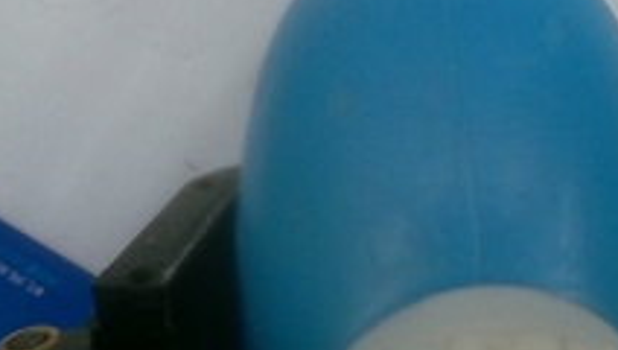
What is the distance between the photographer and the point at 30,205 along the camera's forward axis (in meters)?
0.250

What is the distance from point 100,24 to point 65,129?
0.131 ft

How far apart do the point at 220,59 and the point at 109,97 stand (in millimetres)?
42

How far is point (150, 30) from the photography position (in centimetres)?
22.8

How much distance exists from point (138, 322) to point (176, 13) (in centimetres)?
17.0

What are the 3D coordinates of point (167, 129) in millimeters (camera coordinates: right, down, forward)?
(-49, -16, 236)

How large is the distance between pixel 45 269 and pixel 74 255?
0.014 meters

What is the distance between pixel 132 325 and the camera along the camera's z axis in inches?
2.90

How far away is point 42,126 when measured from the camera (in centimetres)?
24.2

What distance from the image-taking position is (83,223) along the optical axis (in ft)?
0.816

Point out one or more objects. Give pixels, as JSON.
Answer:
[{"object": "blue bottle", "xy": [459, 112]}]

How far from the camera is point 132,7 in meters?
0.227

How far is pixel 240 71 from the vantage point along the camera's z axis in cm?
22.7

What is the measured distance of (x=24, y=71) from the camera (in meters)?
0.238

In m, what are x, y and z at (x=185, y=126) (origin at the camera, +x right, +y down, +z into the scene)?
(-0.043, -0.017, 0.234)
